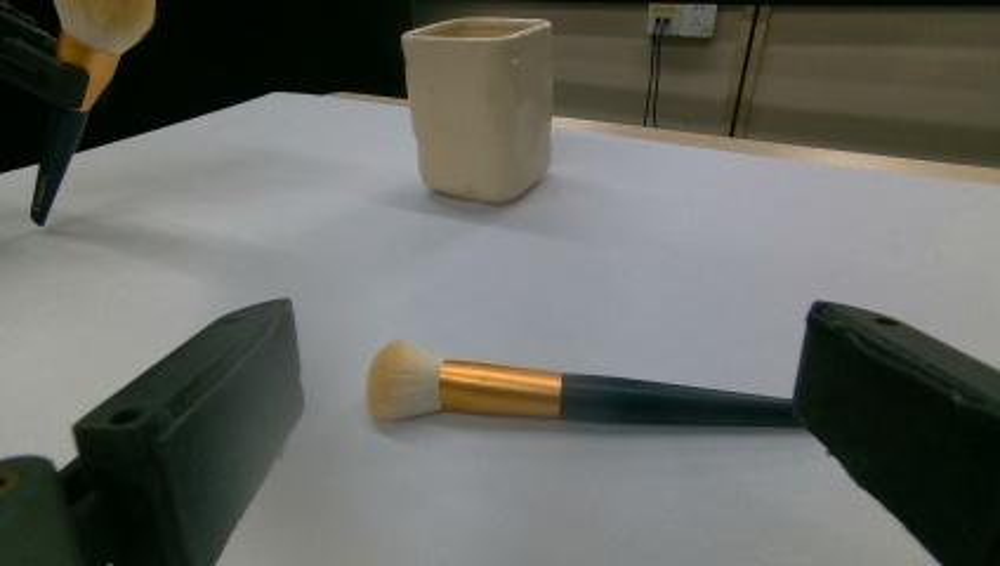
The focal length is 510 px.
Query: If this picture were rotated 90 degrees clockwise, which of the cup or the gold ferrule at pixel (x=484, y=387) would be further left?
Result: The gold ferrule.
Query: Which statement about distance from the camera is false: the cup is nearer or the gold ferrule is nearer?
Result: The cup is nearer.
